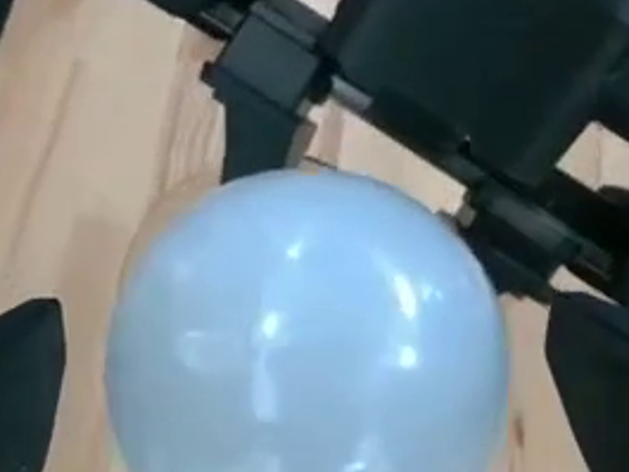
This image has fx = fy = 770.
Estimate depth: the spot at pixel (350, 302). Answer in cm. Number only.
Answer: 10.3
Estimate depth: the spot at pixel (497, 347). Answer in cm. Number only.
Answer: 11.2
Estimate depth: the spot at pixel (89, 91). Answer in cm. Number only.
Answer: 61.1
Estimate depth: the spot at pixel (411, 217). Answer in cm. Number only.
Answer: 11.1
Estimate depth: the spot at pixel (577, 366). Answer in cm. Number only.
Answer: 10.4
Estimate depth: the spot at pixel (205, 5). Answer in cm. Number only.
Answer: 19.1
